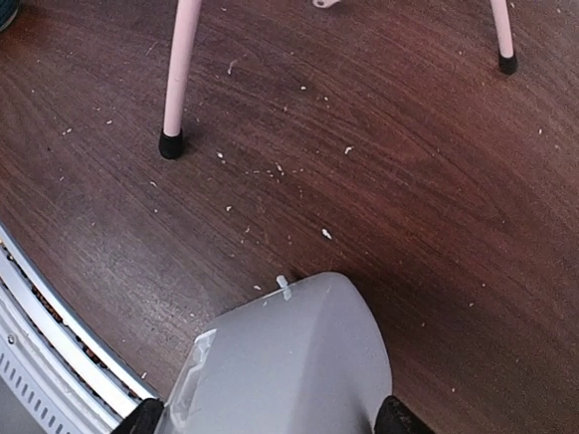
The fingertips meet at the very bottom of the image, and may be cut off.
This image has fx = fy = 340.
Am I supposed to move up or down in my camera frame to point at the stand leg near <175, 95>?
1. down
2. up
2
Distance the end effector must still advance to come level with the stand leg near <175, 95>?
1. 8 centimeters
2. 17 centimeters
2
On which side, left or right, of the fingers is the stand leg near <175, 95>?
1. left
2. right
1
